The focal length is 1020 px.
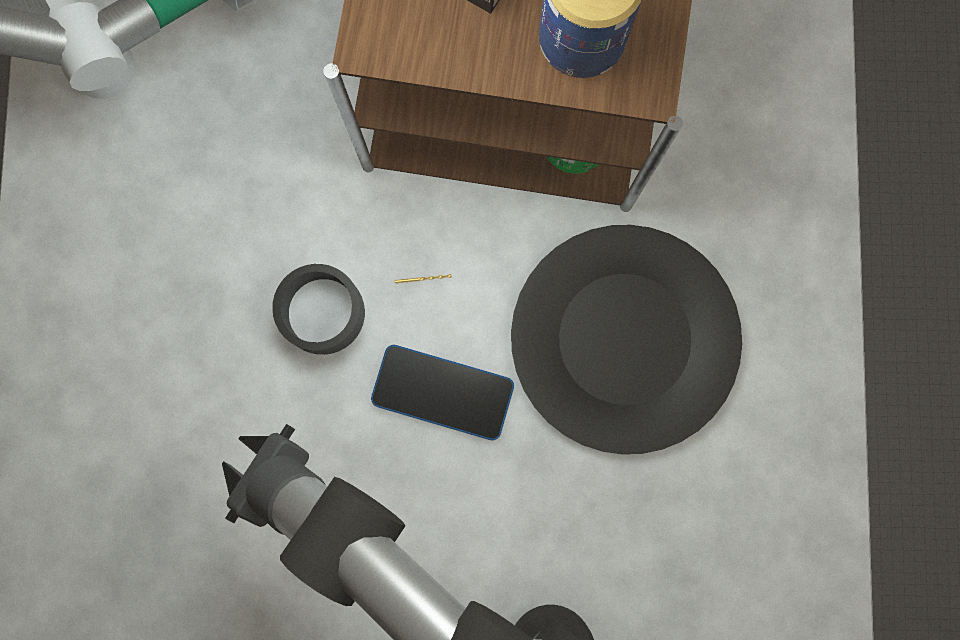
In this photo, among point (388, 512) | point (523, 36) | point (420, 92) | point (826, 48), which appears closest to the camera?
point (388, 512)

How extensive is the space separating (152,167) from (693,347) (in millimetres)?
639

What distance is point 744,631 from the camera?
1.086 metres

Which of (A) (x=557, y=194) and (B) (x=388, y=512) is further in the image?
(A) (x=557, y=194)

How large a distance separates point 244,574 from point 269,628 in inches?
2.48

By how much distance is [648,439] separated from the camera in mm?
1100

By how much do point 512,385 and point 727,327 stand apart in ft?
0.801

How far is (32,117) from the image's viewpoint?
3.804ft

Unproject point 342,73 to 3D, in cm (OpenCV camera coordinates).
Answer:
(-11.7, -20.9, 86.5)

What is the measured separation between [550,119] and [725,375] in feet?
1.119

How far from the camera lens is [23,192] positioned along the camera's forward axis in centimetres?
114.8

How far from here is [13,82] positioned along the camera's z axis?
3.822 ft

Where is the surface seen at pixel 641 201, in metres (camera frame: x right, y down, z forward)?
(0.182, -0.133, 1.147)

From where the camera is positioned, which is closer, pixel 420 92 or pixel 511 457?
pixel 420 92

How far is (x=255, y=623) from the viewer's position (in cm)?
108.7

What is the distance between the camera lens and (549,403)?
1.105 metres

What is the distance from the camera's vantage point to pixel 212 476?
3.632 feet
